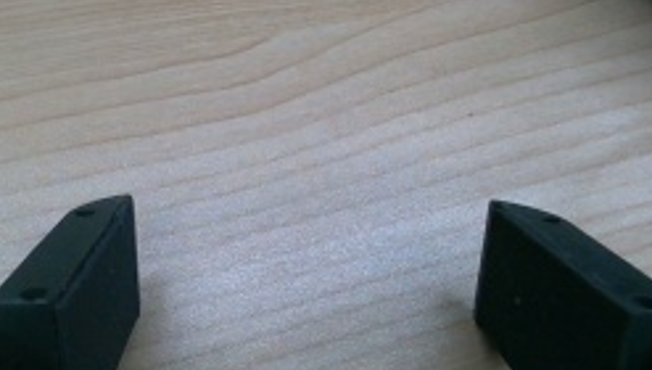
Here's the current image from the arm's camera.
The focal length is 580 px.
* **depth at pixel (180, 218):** 4.6 inches.
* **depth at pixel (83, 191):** 4.6 inches.
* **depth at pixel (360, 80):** 5.6 inches.
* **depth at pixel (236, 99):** 5.3 inches.
